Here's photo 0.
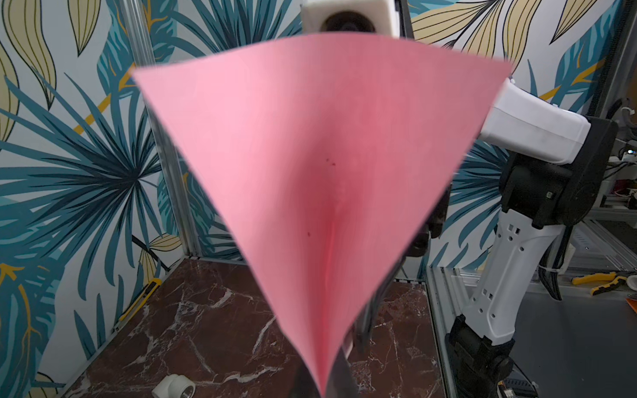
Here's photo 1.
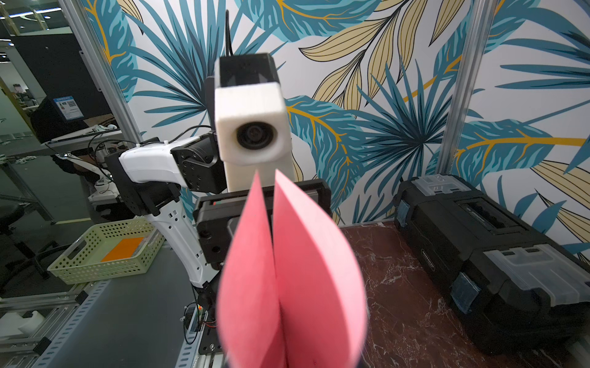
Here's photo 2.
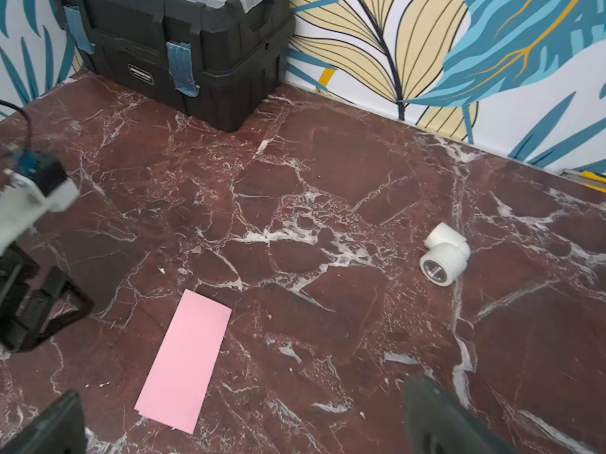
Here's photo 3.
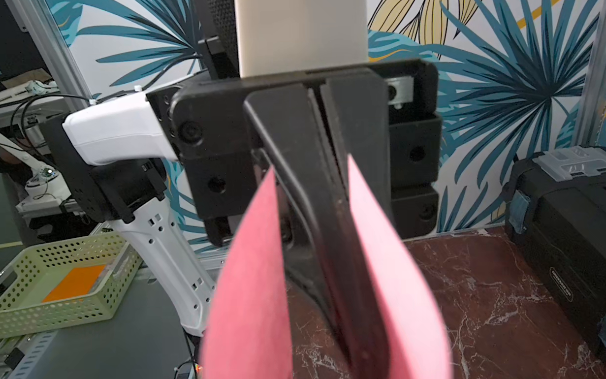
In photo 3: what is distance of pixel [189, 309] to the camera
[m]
About 0.483 m from the camera.

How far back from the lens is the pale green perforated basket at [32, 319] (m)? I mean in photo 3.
I'd say 0.757 m.

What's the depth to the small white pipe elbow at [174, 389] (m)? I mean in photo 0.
I'd say 0.537 m.

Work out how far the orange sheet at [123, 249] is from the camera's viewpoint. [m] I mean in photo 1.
Roughly 0.824 m from the viewpoint.

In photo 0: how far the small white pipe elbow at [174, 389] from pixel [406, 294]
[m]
Roughly 0.543 m.

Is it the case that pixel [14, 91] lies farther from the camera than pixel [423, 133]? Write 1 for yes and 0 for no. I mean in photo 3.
1

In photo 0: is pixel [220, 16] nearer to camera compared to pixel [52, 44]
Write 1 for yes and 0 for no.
0

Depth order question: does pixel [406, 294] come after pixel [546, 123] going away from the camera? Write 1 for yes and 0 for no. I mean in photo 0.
1

